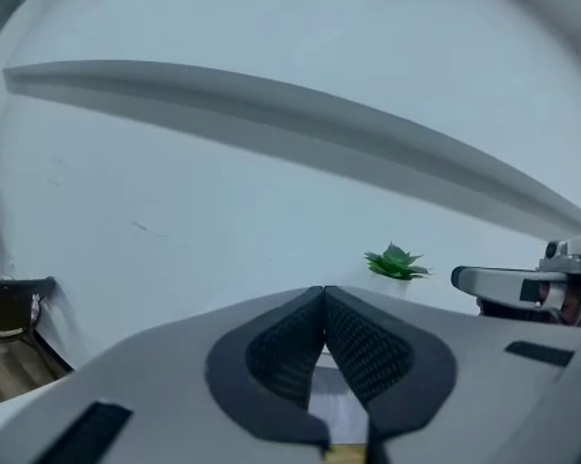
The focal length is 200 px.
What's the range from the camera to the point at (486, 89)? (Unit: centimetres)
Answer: Roughly 37 cm from the viewpoint.
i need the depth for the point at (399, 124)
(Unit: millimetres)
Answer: 438 mm or so.
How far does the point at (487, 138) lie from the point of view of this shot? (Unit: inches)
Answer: 15 in from the camera.
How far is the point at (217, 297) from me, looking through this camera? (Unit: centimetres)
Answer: Looks like 64 cm.
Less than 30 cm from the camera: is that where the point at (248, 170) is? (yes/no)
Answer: no
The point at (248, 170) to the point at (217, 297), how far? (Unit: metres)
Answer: Approximately 0.40 m.
